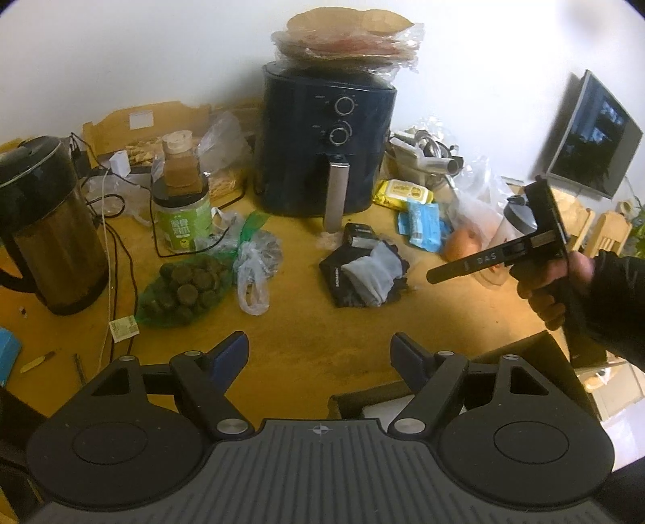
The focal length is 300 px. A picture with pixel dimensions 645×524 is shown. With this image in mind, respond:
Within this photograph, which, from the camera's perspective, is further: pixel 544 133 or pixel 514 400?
pixel 544 133

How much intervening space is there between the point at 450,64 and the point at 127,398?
1021 millimetres

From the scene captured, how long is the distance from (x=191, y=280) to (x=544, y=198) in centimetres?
44.0

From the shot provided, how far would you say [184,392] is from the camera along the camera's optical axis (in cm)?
7.2

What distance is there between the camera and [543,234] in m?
0.24

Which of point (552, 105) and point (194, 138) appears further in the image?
point (552, 105)

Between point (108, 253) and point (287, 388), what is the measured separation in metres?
0.39

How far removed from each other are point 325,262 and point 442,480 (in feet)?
1.42

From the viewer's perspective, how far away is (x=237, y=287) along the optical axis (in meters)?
0.41

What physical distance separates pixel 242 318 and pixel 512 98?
1.12 metres

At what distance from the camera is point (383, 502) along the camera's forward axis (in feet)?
0.12

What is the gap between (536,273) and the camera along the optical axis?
0.848ft

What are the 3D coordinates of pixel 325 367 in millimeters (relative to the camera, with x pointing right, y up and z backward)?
(7, -129, -371)

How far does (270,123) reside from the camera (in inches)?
17.72

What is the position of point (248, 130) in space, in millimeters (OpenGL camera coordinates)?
(-172, 326, -646)

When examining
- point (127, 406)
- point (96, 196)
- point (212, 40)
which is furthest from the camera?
point (212, 40)

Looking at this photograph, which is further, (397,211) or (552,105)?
(552,105)

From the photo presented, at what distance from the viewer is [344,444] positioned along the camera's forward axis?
0.05 meters

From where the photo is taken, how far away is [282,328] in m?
0.40

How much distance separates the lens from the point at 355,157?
48.7cm

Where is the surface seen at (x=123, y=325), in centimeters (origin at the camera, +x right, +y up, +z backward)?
(-26.1, -7.7, -33.0)

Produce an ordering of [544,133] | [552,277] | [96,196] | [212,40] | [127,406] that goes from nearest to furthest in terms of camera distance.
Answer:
[127,406]
[552,277]
[96,196]
[212,40]
[544,133]

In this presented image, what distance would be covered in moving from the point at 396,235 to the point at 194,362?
1.753 feet
